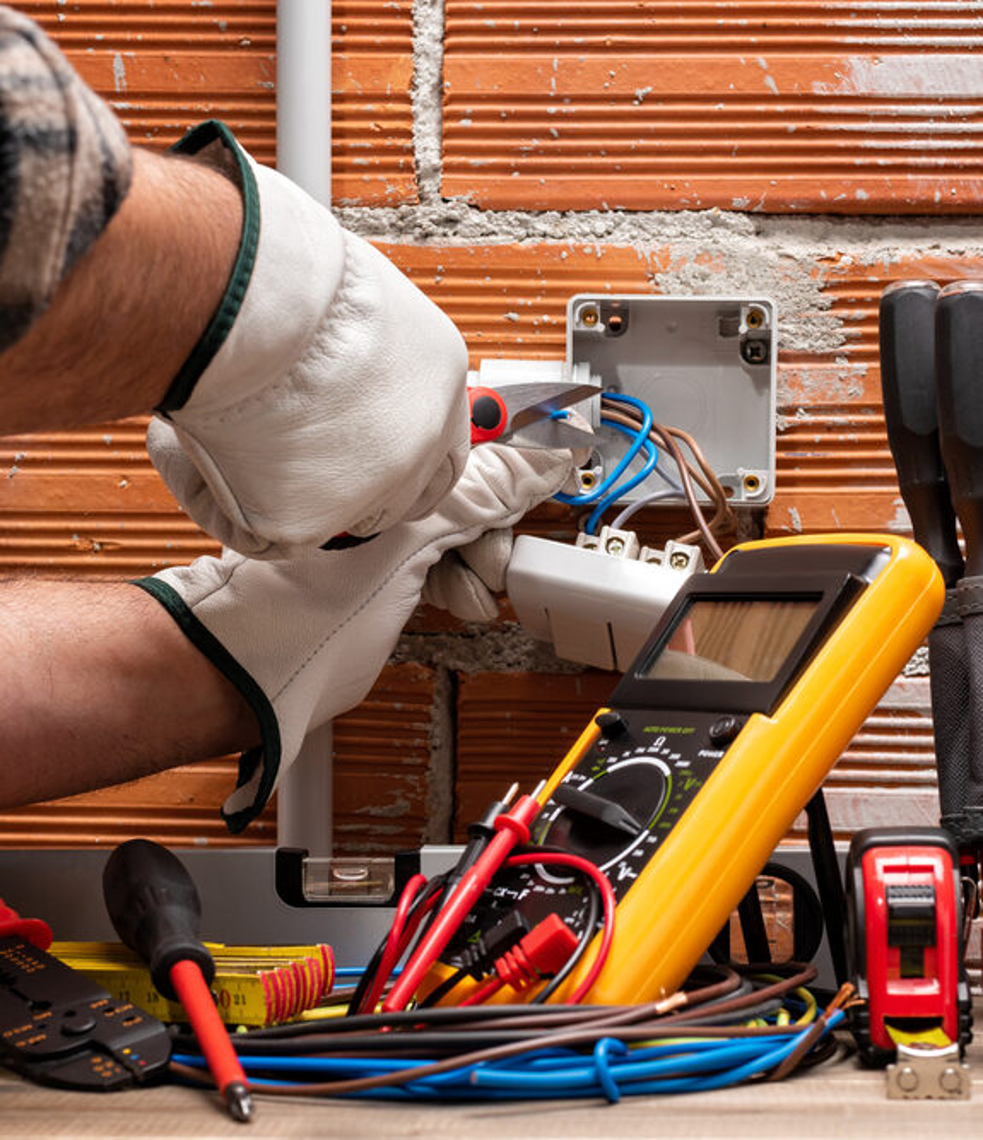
Q: Estimate the physical length of the tool handle grip near (917, 417) from the picture.
A: 12.5 cm.
Q: How long does the glove cuff near (245, 257) measure from end to end?
A: That's around 9.7 cm.
Q: What's the z-distance of the glove cuff near (245, 257) from the camera?
A: About 63.9 cm.
Q: I'd like to know the distance between the tool handle grip near (917, 417) and the white leather work glove near (332, 609).
A: Best guess: 27.4 cm.
Q: distance camera the tool handle grip near (917, 417)
A: Somewhere near 79.3 cm.
